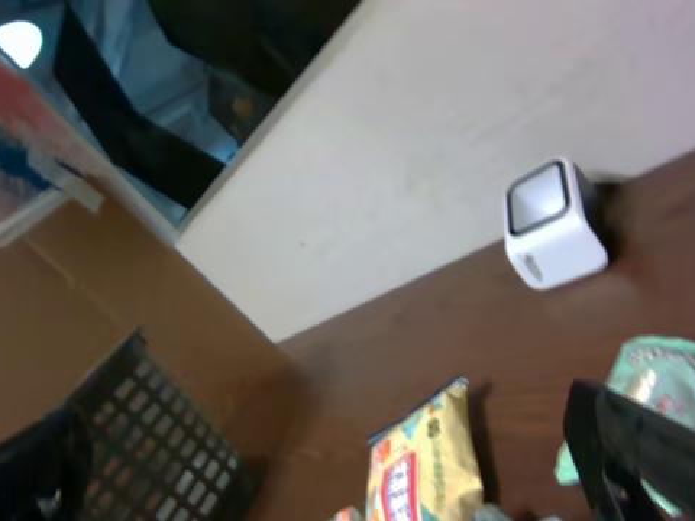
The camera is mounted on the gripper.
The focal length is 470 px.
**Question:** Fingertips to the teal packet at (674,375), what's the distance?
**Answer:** 11.2 in

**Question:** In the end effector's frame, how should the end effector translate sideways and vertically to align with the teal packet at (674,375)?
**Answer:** 8.4 in to the right / 4.2 in down

